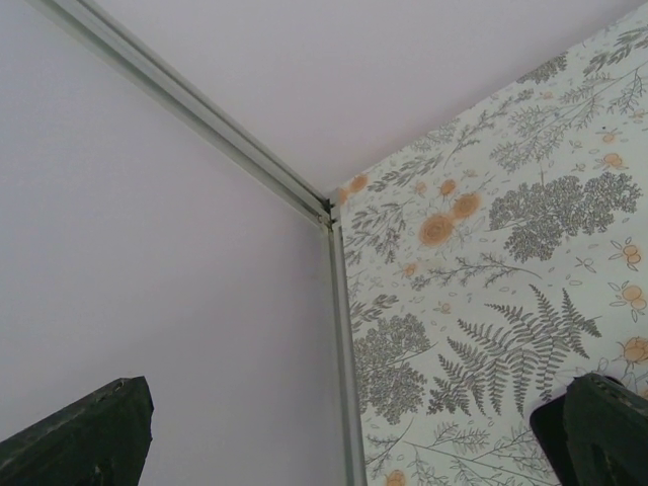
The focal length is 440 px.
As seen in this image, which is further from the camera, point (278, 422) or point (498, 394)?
point (278, 422)

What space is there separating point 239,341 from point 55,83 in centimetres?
27.9

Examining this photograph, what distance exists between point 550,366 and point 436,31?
1.176ft

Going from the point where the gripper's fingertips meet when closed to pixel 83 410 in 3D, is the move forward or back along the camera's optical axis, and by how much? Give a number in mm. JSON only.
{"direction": "back", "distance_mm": 18}

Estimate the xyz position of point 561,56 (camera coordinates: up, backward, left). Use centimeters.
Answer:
(21.0, -47.5, -26.8)

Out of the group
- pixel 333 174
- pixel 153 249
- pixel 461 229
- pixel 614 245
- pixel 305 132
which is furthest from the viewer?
pixel 333 174

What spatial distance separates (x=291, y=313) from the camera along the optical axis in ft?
1.68

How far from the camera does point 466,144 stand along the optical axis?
1.652ft

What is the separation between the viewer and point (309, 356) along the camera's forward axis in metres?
0.50

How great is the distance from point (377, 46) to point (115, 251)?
1.116 feet

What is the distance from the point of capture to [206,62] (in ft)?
1.60

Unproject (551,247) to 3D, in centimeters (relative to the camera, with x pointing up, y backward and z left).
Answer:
(-0.4, -37.9, -20.3)

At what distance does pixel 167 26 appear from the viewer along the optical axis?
45.7 centimetres

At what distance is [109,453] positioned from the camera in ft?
0.27

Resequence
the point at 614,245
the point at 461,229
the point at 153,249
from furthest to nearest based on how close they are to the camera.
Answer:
the point at 461,229 > the point at 153,249 > the point at 614,245

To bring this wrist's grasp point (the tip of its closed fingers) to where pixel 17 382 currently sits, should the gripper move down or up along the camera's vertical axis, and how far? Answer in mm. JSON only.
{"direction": "down", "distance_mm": 49}

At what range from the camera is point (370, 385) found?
43.2 cm

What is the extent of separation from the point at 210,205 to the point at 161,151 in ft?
0.24

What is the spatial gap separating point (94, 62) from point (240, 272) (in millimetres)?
249

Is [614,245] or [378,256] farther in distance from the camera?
[378,256]

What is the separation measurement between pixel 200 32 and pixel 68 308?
12.17 inches

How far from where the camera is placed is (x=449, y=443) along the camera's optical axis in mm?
356

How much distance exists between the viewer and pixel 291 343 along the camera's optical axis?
19.21 inches

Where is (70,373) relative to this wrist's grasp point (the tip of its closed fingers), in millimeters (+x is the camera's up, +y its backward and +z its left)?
(-51, -199, 173)

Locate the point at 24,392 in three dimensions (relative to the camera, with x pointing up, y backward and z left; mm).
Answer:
(-89, -270, 178)

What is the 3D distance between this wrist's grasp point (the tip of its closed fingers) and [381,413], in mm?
343
